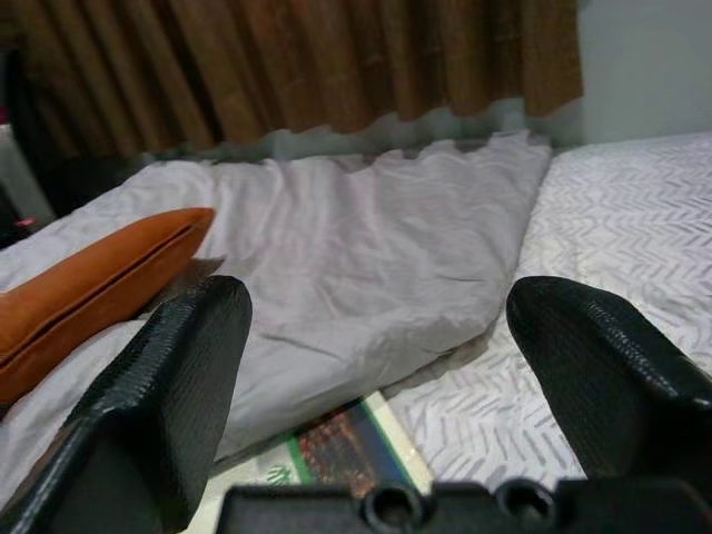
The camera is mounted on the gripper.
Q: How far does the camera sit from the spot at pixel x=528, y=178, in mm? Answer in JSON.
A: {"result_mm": 843}
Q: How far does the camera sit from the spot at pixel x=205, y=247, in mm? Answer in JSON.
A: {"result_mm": 894}
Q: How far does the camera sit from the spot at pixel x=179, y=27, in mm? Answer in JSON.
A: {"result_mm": 1126}
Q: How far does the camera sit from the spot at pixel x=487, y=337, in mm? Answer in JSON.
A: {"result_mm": 540}
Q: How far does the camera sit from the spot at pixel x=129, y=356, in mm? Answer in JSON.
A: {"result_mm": 67}
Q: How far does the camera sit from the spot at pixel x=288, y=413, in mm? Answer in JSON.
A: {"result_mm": 451}
